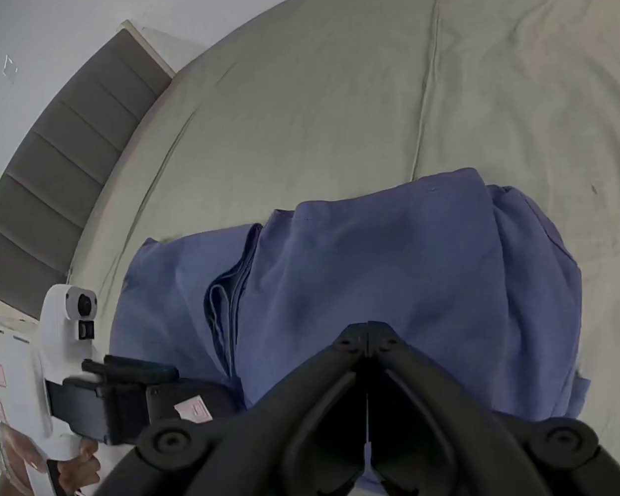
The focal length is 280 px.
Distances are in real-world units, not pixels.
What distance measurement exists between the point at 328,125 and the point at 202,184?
0.193 metres

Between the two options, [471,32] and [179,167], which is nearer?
[471,32]

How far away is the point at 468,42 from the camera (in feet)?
0.729

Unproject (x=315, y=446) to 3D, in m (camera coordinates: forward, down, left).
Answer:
(0.061, 0.050, 0.001)

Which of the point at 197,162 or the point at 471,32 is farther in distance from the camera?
the point at 197,162

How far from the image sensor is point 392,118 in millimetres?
232

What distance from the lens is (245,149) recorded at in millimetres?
344

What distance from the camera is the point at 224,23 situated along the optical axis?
0.874 m

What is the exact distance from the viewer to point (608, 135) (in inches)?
4.48

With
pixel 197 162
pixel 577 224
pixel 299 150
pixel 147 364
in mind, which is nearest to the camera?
pixel 577 224

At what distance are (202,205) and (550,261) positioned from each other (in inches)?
13.83

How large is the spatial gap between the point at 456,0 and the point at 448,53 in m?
0.178

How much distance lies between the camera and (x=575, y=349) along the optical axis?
0.298 ft

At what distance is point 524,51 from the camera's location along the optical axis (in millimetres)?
178

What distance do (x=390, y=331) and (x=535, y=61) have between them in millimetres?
286

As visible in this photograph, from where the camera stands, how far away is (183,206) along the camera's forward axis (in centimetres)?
36.9

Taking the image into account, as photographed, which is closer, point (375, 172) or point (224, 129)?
point (375, 172)

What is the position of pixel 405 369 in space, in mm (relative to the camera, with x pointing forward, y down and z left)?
(73, 35, -26)

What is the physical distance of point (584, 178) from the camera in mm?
121

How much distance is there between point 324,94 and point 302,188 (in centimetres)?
14.1

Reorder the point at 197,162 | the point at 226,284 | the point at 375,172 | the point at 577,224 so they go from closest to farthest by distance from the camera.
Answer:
the point at 577,224
the point at 375,172
the point at 226,284
the point at 197,162

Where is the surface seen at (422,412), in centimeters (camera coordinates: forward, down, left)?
(5.9, 4.2, -2.6)

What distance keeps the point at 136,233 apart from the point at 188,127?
237 millimetres
